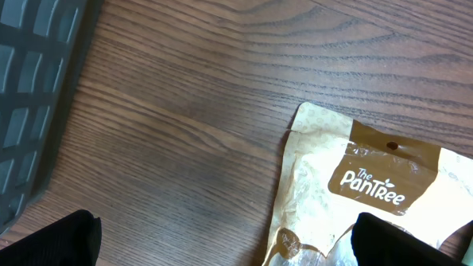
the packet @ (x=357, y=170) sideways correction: 11 cm right
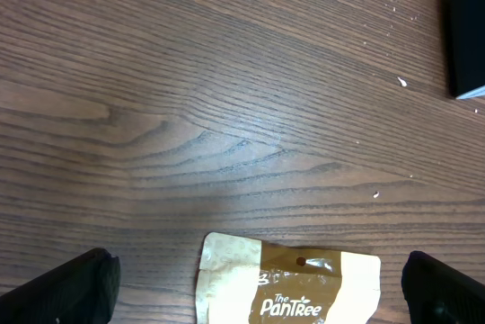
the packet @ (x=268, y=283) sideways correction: 1 cm right
